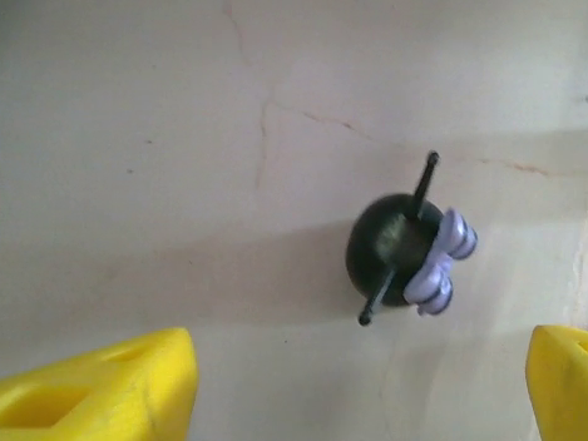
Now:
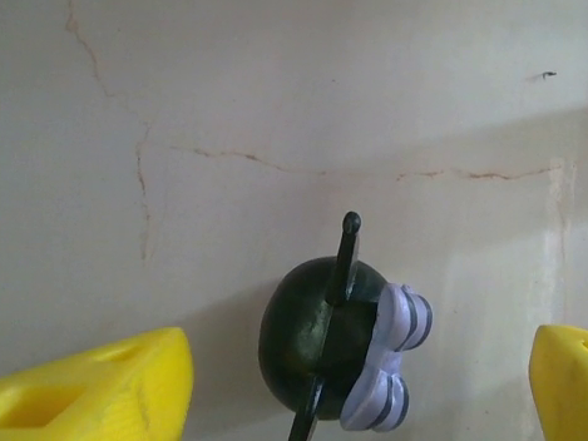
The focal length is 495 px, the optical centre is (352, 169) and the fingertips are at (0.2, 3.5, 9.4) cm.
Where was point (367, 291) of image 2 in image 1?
[432, 216]
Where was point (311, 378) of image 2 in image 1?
[385, 267]
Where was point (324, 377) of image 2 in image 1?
[395, 266]
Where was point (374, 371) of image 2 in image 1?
[431, 265]
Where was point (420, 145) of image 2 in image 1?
[478, 137]
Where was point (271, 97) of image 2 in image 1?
[368, 83]
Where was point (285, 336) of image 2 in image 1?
[368, 237]
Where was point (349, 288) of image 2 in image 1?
[420, 211]
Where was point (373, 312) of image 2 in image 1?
[435, 229]
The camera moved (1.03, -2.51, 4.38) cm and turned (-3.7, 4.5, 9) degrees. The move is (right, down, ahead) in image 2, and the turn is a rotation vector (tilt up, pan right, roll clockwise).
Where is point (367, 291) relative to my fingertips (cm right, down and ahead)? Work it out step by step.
Match in image 1: (432, 216)
Lens distortion: small
With the camera's turn undone = (432, 216) rotated by (3.7, -4.5, -9) degrees = (396, 174)
Parallax in y = 174 - 291 = -117 px
Pixels from centre = 174 - 169 = 5 px
Depth = (focal length * move down - pixels from centre * move ahead) / parallax = (495 * (-2.51) - 5 * 4.38) / (-117) = (-1242.45 - 21.9) / (-117) = -1264.35 / (-117) = 10.8 cm
Right of the camera = (x - centre x) * depth / focal length = (367 - 352) * 10.8 / 495 = 0.3 cm
Down from the camera = (y - centre y) * depth / focal length = (291 - 169) * 10.8 / 495 = 2.7 cm
Offset = (right, down, depth) - fingertips = (0.3, 2.7, 10.8) - (0.2, 3.5, 9.4) = (0.1, -0.8, 1.4) cm
Between the fingers? no
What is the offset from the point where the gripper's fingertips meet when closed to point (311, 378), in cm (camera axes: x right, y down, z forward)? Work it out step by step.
Match in image 1: (385, 267)
Lens distortion: small
With the camera's turn undone = (385, 267) rotated by (3.7, -4.5, -9) degrees = (358, 231)
Parallax in y = 231 - 378 = -147 px
Pixels from centre = 231 - 169 = 62 px
Depth = (focal length * move down - pixels from centre * move ahead) / parallax = (495 * (-2.51) - 62 * 4.38) / (-147) = (-1242.45 - 271.56) / (-147) = -1514.01 / (-147) = 10.3 cm
Right of the camera = (x - centre x) * depth / focal length = (311 - 352) * 10.3 / 495 = -0.9 cm
Down from the camera = (y - centre y) * depth / focal length = (378 - 169) * 10.3 / 495 = 4.3 cm
Offset = (right, down, depth) - fingertips = (-0.9, 4.3, 10.3) - (0.2, 3.5, 9.4) = (-1.1, 0.8, 0.9) cm
Between the fingers? maybe
